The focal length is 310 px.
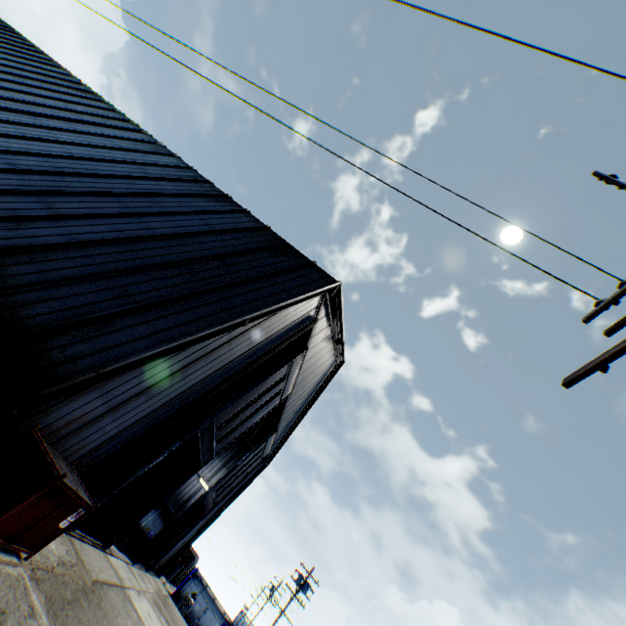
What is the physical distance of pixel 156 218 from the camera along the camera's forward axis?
36.4 feet

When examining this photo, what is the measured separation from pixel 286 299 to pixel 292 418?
688 inches

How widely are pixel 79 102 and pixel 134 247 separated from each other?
47.9ft

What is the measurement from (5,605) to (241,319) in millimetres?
6213

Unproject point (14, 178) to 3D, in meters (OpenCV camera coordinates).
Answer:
(-9.28, -4.18, 9.72)

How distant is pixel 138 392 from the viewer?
793 centimetres

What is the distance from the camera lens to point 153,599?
15.8 meters

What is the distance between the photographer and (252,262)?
1129 centimetres

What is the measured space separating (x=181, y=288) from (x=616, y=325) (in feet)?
29.3

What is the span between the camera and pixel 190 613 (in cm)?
3034

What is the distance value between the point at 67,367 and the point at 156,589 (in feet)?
70.4

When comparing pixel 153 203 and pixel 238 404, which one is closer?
pixel 153 203

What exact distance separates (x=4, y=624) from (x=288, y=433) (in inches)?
964

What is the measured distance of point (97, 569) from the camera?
9656mm

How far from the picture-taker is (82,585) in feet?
25.1

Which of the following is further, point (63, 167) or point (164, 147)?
point (164, 147)

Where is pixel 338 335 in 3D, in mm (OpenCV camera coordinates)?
(1559, 1324, 18828)

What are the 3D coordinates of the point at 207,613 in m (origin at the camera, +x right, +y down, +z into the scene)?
(-10.23, 29.25, 30.44)

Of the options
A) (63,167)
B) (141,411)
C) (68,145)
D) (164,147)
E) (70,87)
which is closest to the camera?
(141,411)

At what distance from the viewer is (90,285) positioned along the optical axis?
7621 millimetres

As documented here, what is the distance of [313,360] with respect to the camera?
18609 millimetres

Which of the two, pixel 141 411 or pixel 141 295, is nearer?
pixel 141 295

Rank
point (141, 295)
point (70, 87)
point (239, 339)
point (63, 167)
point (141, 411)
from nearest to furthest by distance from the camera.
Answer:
point (141, 295)
point (141, 411)
point (239, 339)
point (63, 167)
point (70, 87)
